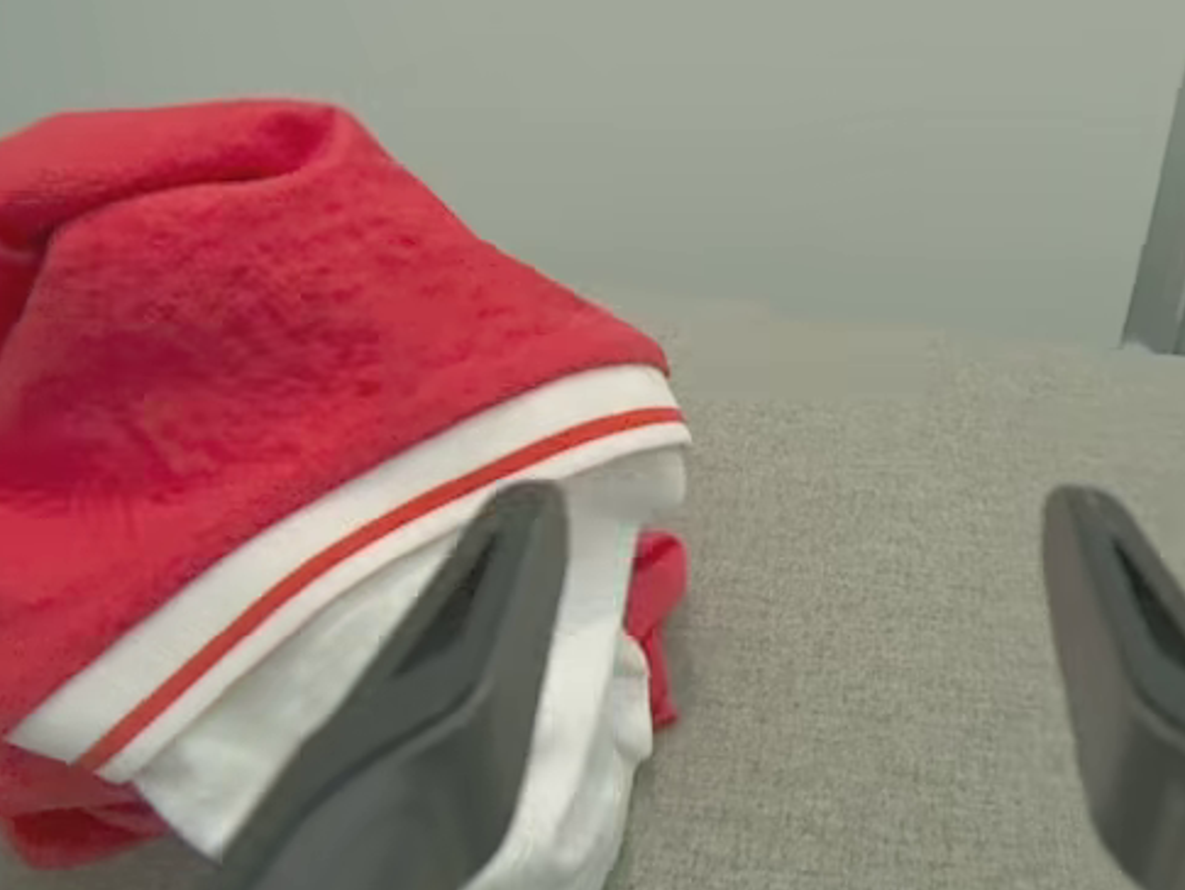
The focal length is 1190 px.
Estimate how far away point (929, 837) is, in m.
0.250
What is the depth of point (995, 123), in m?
0.731
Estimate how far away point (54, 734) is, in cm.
19.4
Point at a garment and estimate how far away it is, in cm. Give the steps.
Position in the image: (186, 429)
Edge pixels: (175, 834), (380, 147)
Size in the image = √((380 - 175)² + (834 - 147)²) = 717 px
Real size ≈ 12.4 cm
Depth = focal length × real size / size in the image = 1190 × 12.4 / 717 = 20.6 cm
